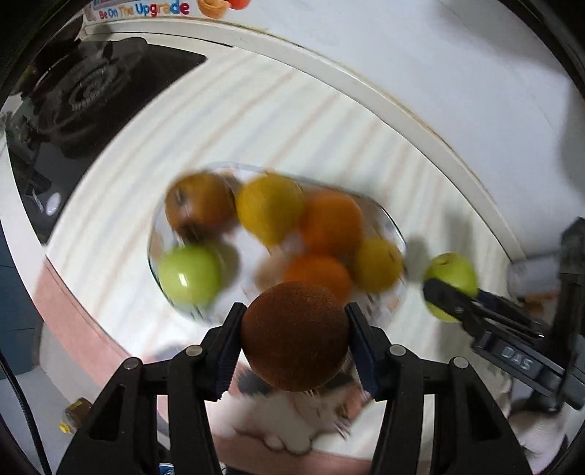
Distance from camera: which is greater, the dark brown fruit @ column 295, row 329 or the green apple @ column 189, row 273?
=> The more distant is the green apple.
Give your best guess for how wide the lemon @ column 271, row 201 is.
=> 5.8 centimeters
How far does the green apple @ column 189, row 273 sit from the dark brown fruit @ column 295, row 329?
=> About 11.2 centimeters apart.
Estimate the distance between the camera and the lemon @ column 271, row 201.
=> Roughly 17.6 centimeters.
